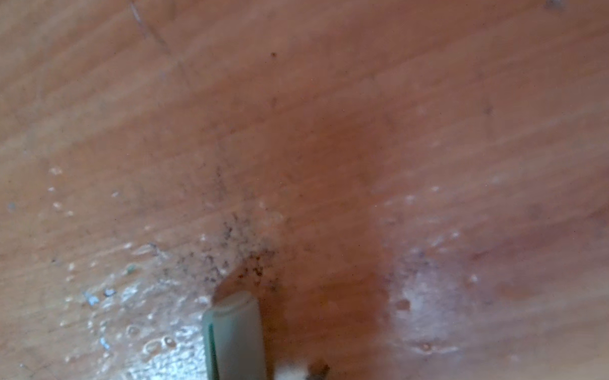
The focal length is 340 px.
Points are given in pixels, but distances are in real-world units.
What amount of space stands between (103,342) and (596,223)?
0.134m

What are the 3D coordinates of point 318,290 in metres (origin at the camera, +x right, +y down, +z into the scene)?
(0.003, 0.026, 0.091)

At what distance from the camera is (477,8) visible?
0.259ft

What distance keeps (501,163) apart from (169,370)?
0.104m

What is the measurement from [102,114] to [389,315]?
0.090 meters

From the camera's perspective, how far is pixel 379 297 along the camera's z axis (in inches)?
3.60

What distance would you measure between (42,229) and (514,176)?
0.124 m

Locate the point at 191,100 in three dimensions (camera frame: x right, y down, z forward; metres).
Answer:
(-0.028, -0.020, 0.082)

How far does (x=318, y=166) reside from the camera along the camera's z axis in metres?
0.085

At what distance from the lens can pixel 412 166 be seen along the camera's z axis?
8.5 cm

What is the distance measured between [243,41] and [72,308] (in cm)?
8.7

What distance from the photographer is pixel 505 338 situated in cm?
9.4

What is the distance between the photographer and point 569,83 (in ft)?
0.268

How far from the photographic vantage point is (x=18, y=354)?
0.096m

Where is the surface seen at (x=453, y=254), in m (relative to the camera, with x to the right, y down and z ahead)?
(0.036, 0.016, 0.089)

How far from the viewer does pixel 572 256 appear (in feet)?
0.293

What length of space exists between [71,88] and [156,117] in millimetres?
23

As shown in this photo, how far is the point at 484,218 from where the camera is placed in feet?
0.287
